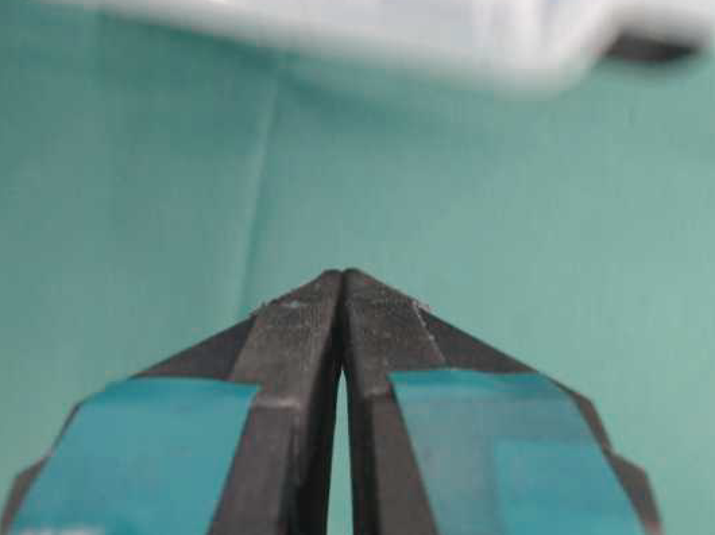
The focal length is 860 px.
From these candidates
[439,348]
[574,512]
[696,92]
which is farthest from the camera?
[696,92]

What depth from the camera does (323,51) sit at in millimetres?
279

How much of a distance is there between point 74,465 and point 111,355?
242mm

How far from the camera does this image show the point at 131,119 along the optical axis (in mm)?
287

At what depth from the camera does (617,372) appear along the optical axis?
0.295 meters

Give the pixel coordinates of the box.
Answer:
(356,8)

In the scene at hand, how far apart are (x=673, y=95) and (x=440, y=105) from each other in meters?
0.074

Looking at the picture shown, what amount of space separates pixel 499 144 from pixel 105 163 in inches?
5.24

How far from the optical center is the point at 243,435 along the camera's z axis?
0.078 meters

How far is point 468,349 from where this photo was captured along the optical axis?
0.104m

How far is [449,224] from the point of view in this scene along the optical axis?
28.9cm

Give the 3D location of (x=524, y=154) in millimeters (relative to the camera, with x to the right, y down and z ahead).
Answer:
(54, -37, 282)

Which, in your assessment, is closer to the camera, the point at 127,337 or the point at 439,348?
the point at 439,348

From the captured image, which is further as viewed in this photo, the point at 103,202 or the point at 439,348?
the point at 103,202

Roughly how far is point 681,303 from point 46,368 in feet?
0.732

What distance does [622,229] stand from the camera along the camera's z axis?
0.285m

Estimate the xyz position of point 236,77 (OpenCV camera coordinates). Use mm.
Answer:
(-40, -63, 283)

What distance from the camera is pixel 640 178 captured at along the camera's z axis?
11.09 inches
